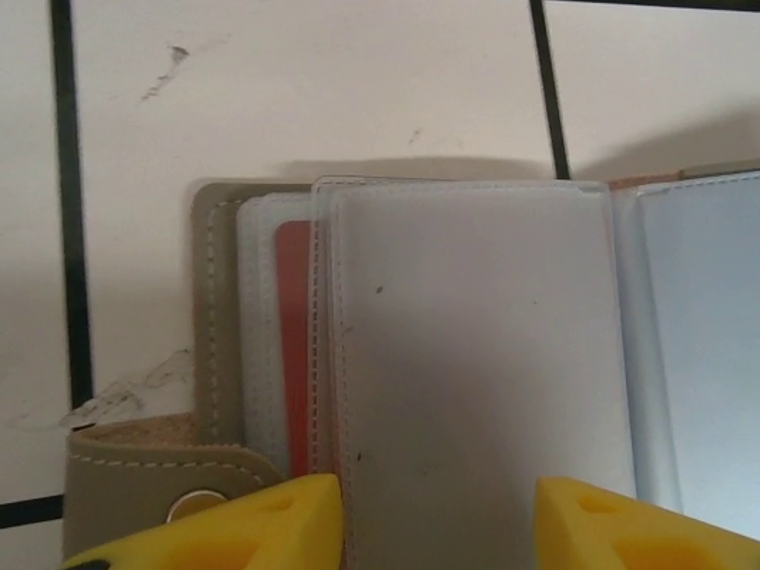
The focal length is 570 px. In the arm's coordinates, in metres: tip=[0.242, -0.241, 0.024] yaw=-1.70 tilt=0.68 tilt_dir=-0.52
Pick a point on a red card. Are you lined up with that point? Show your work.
Red card: at (295, 337)
Where the gripper would land if lowered straight down: (434, 500)
Offset right in the picture ≈ -0.024 m
Offset up in the picture ≈ 0.027 m
Picture right, in the arm's axes = (cos(yaw), sin(yaw)) = (cos(-1.70), sin(-1.70)) = (-0.129, -0.992)
Picture up, in the arm's axes = (-sin(yaw), cos(yaw)) = (0.992, -0.129)
Move = offset right × picture right + offset up × picture up = -0.024 × (-0.129, -0.992) + 0.027 × (0.992, -0.129) = (0.030, 0.020) m
Goal = tip + move = (0.242, -0.241) + (0.030, 0.020) = (0.272, -0.221) m
Length of the move = √(0.030² + 0.020²) = 0.036 m
Lined up (within 0.02 m)? 0.036 ≥ 0.02, so no
